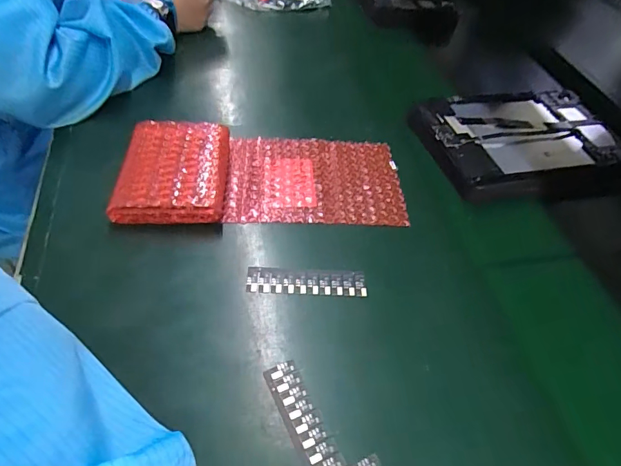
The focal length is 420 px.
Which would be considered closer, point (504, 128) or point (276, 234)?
point (276, 234)

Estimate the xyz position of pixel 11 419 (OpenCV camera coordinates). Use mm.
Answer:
(-157, 98, 218)

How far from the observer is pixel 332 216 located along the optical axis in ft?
1.32

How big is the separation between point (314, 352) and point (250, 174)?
198mm

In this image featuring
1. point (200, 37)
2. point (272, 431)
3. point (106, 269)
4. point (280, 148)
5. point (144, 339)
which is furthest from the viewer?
point (200, 37)

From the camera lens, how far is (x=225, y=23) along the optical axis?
69.7 cm

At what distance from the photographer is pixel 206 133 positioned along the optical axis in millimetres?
433

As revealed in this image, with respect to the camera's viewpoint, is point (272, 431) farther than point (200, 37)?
No

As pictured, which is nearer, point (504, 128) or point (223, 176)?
point (223, 176)

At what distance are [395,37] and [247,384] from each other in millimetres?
790

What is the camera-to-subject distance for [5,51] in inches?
16.31

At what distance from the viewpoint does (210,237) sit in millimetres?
386

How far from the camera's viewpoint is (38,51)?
0.41m

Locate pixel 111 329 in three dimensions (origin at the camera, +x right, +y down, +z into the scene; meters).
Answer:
(-0.148, 0.072, 0.311)

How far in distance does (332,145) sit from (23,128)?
0.45 meters

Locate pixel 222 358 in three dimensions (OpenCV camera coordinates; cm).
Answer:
(-6.5, 9.2, 30.7)

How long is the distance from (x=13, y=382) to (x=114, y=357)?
7.5 centimetres

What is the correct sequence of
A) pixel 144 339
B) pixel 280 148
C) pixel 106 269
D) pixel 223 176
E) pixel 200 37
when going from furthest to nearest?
pixel 200 37
pixel 280 148
pixel 223 176
pixel 106 269
pixel 144 339

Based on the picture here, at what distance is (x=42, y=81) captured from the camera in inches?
16.78

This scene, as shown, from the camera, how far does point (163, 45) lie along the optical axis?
530 mm

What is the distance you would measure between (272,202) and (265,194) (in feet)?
0.04

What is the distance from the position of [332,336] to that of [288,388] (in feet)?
0.18

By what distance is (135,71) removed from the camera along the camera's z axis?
53.6cm
